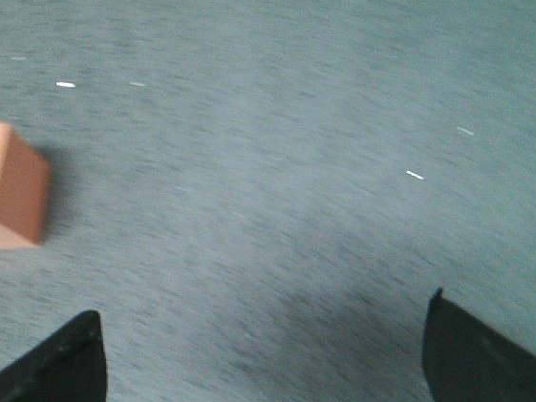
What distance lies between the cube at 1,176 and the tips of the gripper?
About 8.5 inches.
